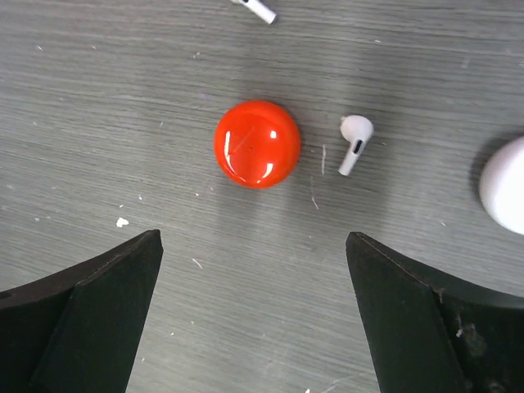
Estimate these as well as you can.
Q: Determine the left-right offset of the small white plastic earbud at x=354, y=139 from the fingertips. Use a full sentence.
A: The lateral offset of the small white plastic earbud at x=354, y=139 from the gripper fingertips is 5.3 cm right.
Q: so is the white round case at x=503, y=184 left of the tool tip or what
Reply YES or NO.
A: NO
Q: Given the gripper's current pointing direction, how far ahead of the fingertips is the white round case at x=503, y=184? Use a full sentence.
A: The forward distance from the fingertips along the tool axis to the white round case at x=503, y=184 is 2.1 cm.
Q: how far ahead along the gripper direction is the glossy red round charging case at x=258, y=145
Use a full sentence.
A: Depth-wise, along the approach, the glossy red round charging case at x=258, y=145 lies in front of the fingers by 5.1 cm.
